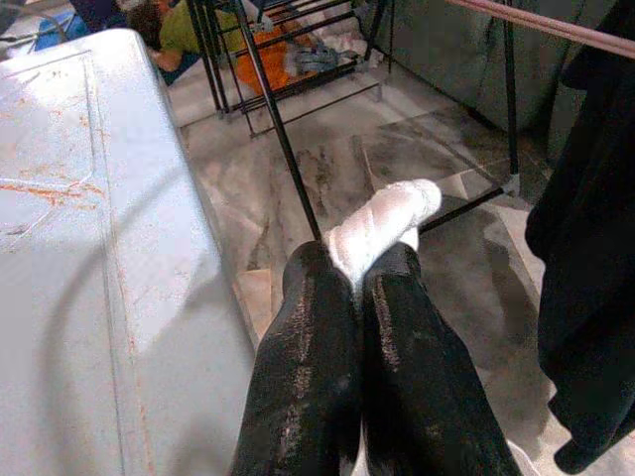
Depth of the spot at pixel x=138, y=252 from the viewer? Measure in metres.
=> 0.143 m.
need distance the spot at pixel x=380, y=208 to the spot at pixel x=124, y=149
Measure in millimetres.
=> 145 mm.
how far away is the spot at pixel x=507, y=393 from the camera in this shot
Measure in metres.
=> 0.754 m.
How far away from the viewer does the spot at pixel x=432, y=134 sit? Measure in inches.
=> 47.8 in.
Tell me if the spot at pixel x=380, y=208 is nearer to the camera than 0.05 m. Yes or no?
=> No.
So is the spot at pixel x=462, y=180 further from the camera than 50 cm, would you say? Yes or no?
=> Yes.
